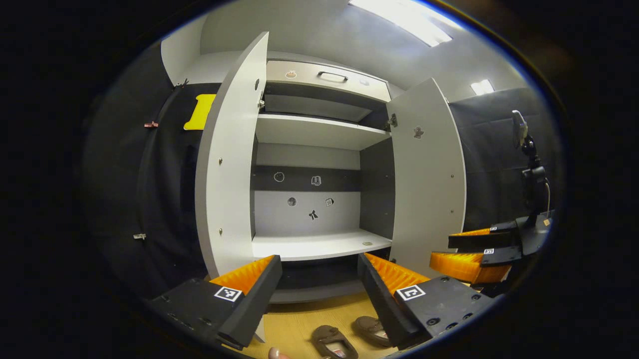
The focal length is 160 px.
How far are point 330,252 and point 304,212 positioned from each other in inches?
11.02

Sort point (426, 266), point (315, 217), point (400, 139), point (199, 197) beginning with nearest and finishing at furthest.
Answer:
point (199, 197), point (426, 266), point (400, 139), point (315, 217)

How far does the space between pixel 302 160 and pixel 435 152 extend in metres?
0.54

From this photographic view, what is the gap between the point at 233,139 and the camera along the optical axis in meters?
0.23

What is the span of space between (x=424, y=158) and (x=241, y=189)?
0.49m

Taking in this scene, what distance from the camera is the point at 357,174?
0.78 m

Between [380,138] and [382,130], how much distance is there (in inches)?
1.91

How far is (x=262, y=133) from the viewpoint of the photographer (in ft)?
1.84

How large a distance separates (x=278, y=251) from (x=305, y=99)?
66.6 cm

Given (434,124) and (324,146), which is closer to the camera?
(434,124)

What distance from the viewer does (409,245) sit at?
416mm

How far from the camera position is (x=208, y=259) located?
0.13m

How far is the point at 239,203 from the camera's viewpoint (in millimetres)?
292

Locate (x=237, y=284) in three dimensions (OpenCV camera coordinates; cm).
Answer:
(-5.9, 8.5, 8.1)

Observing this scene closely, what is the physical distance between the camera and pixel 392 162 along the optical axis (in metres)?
0.55

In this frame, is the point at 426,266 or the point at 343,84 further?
the point at 343,84

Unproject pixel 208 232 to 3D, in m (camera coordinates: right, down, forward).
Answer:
(-0.118, 0.061, 0.133)

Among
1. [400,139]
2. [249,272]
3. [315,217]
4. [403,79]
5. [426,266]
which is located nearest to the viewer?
[249,272]

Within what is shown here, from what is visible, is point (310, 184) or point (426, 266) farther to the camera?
point (310, 184)

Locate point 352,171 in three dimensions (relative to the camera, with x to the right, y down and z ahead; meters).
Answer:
(0.163, -0.062, 0.769)

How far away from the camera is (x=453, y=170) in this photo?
0.30 meters

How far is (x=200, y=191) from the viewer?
0.13m

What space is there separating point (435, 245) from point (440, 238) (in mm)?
28
